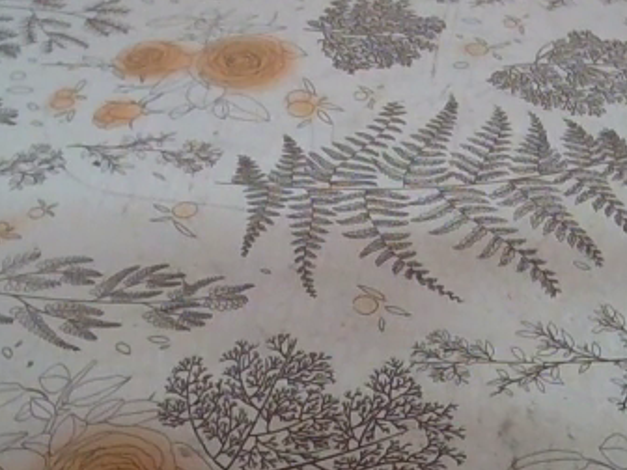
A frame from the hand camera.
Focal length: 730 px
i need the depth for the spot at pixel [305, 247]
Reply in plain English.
235 millimeters from the camera.
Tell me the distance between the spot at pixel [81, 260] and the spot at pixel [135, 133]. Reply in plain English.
Roughly 67 millimeters.
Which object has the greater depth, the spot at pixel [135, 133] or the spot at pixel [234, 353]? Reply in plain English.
Looks like the spot at pixel [135, 133].
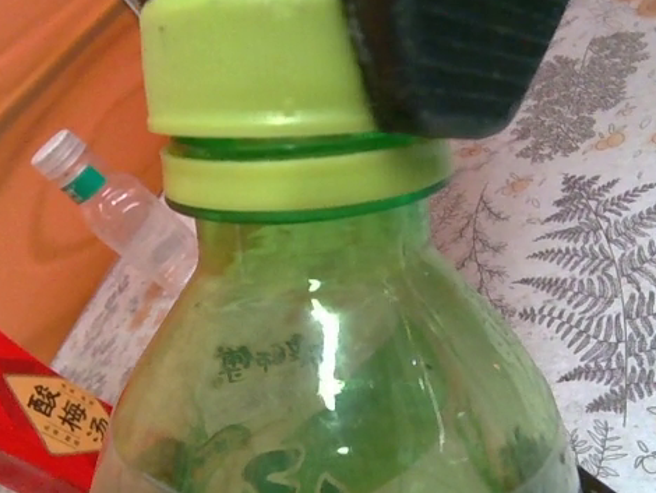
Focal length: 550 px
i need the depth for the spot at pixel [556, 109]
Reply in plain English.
374 millimeters from the camera.
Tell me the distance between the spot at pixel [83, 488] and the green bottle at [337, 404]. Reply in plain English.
Roughly 274 millimeters.
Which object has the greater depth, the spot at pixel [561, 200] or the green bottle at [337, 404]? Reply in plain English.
Looks like the spot at pixel [561, 200].
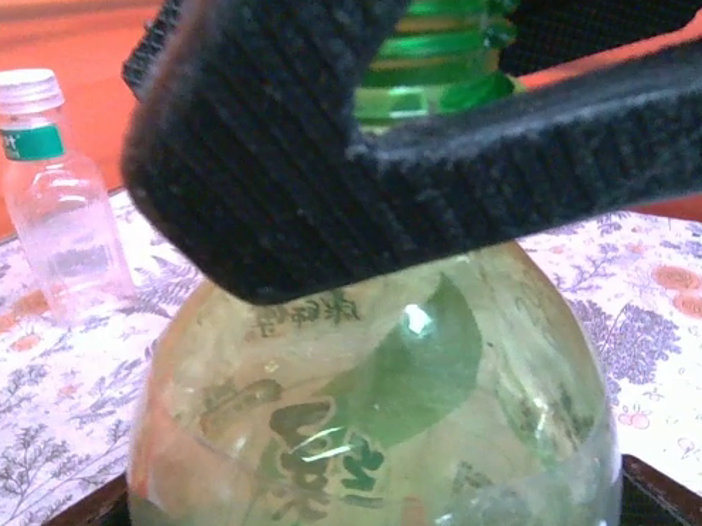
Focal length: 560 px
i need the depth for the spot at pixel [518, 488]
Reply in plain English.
60 millimeters from the camera.
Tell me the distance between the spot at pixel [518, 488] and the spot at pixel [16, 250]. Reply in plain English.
Roughly 547 millimeters.
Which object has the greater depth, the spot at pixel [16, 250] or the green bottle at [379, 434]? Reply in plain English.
Looks like the spot at pixel [16, 250].
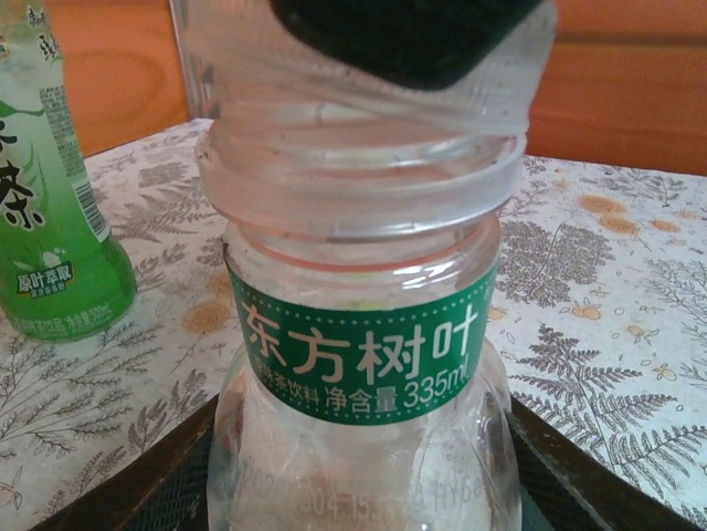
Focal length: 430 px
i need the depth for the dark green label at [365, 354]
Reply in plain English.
59 millimeters from the camera.
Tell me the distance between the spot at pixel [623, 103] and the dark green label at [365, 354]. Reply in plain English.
Roughly 568 millimeters.
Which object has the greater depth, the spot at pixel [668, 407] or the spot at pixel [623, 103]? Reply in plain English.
Looks like the spot at pixel [623, 103].
